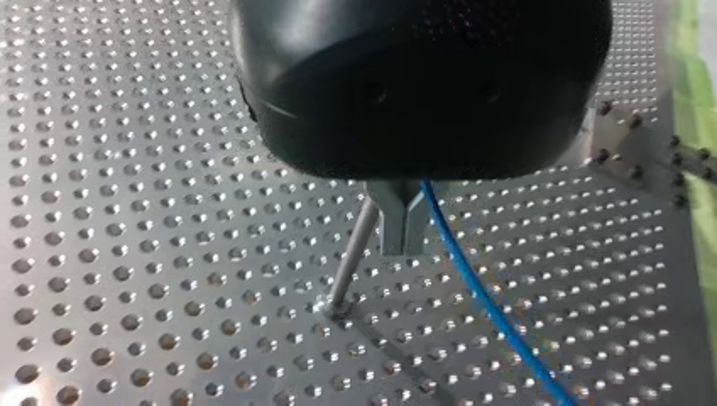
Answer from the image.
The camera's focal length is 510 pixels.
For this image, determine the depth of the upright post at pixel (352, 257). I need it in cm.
Looks like 24.4 centimeters.
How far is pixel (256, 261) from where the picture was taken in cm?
Depth: 28.3 centimeters.
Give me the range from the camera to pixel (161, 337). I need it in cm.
About 24.4 centimeters from the camera.
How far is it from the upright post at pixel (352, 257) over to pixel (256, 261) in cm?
Roughly 6.7 centimeters in a straight line.
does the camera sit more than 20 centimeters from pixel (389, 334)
yep
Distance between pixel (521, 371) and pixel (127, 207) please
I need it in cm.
approx 23.4 centimeters
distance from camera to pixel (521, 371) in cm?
The camera is 28.1 centimeters from pixel (521, 371).
